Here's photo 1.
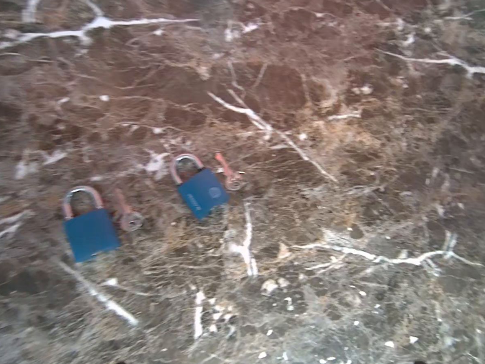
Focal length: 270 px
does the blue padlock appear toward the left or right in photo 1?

left

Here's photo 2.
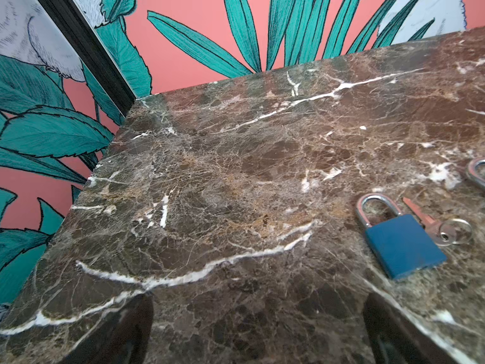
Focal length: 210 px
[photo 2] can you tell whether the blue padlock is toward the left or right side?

right

